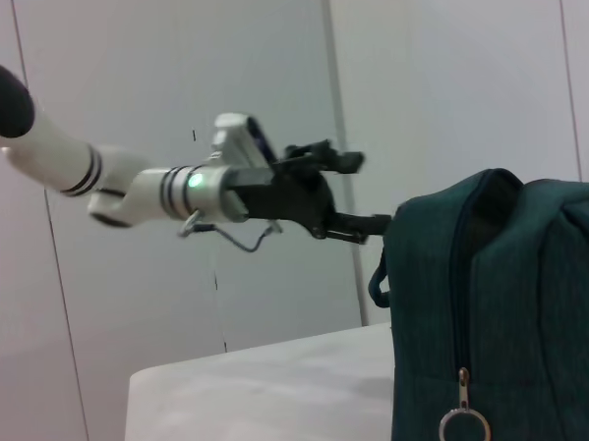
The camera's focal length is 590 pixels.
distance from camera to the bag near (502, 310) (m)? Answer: 0.32
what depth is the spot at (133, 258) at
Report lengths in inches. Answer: 60
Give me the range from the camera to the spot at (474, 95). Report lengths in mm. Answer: 930
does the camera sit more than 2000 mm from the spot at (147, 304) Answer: Nope.
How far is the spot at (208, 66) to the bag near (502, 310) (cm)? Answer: 131
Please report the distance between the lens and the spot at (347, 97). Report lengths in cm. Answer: 146
